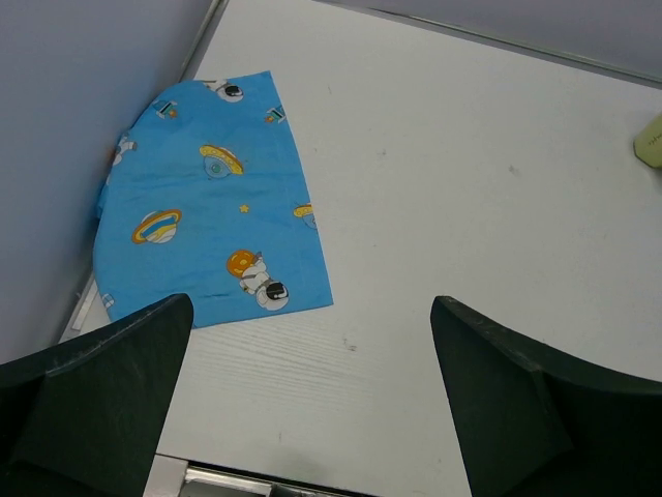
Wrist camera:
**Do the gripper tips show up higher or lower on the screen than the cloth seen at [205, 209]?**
Lower

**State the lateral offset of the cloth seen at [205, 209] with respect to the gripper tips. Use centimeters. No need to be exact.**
14 centimeters left

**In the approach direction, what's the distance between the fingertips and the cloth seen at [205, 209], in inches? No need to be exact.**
Approximately 11 inches

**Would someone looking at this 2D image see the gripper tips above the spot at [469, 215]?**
No

